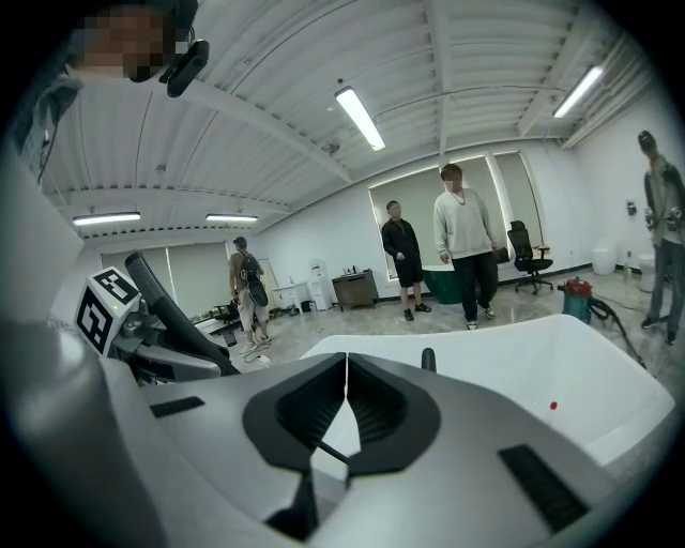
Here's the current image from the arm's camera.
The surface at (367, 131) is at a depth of 1.62 m.
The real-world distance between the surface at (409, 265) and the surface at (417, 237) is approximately 1.26 m.
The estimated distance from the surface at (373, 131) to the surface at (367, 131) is 0.08 m.
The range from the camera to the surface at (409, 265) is 2.30 m.
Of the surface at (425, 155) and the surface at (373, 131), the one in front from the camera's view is the surface at (373, 131).
